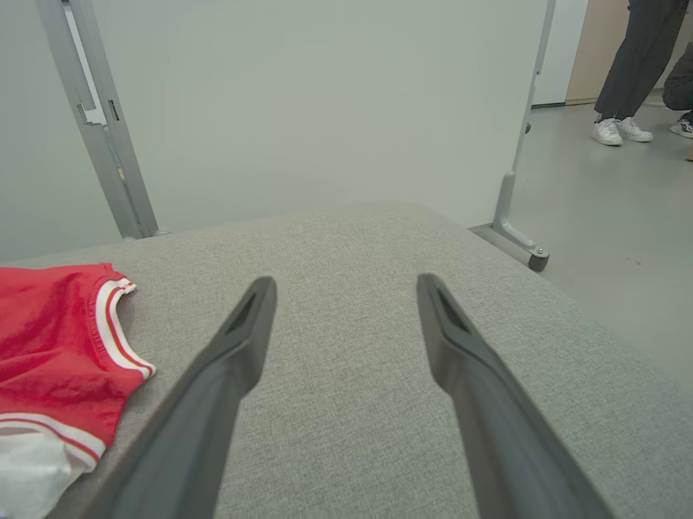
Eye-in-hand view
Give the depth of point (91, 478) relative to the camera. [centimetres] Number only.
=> 18.8
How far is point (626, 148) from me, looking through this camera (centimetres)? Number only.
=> 216.8
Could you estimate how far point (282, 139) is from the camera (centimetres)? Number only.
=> 75.5
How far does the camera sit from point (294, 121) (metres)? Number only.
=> 0.746
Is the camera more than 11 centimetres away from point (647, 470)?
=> Yes
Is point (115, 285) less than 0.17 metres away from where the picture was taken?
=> No
